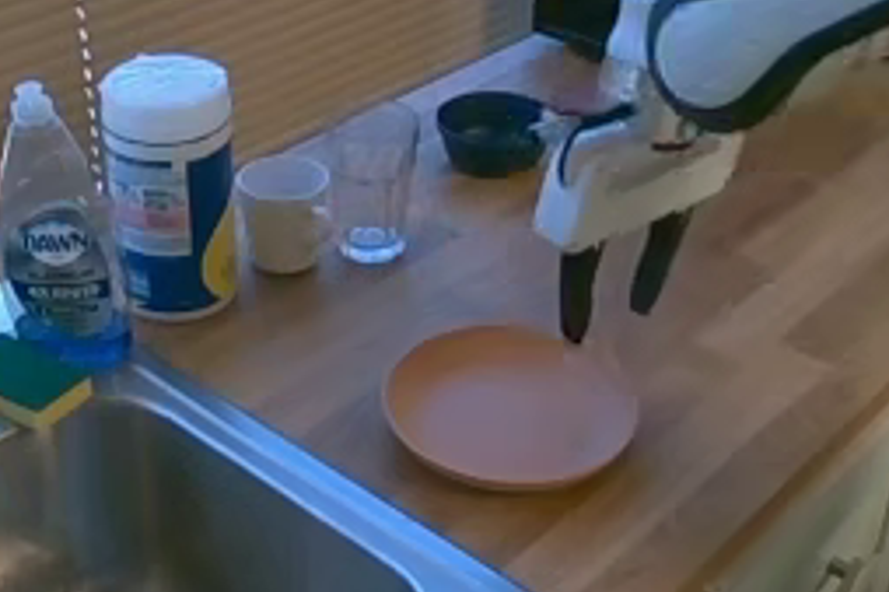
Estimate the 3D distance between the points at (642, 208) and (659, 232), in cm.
7.3
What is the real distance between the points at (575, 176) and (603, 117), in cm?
4.6
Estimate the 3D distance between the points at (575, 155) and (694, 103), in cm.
12.9
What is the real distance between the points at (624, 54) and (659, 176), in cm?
10.3
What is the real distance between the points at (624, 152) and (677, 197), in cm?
9.9
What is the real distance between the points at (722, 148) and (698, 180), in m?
0.03
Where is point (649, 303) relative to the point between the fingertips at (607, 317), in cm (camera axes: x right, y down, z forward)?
3.7, -1.0, 1.6
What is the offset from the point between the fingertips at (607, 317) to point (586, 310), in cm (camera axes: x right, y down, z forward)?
-2.7, -0.8, -4.9
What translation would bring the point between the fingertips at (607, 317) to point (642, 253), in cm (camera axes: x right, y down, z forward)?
3.0, -4.9, 1.0
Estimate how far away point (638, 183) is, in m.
1.00
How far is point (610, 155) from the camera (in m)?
0.96
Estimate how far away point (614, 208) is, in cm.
98.8
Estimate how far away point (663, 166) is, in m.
1.01
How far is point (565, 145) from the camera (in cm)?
94.4
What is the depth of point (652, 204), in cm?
102.1
